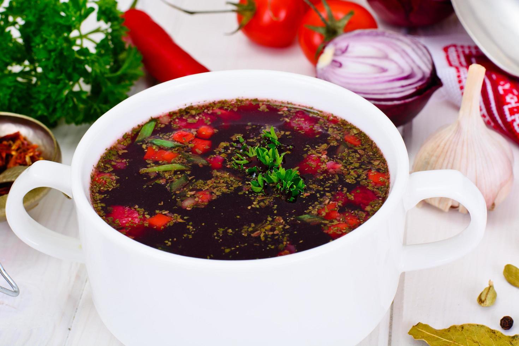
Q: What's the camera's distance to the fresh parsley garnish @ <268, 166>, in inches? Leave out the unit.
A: 14.1
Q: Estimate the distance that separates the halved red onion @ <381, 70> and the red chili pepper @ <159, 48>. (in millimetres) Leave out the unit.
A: 124
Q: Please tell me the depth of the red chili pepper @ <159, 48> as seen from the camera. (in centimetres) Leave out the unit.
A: 50.5
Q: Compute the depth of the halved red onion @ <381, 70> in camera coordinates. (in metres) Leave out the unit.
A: 0.460
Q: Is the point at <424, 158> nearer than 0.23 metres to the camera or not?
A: no
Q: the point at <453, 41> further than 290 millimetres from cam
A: yes
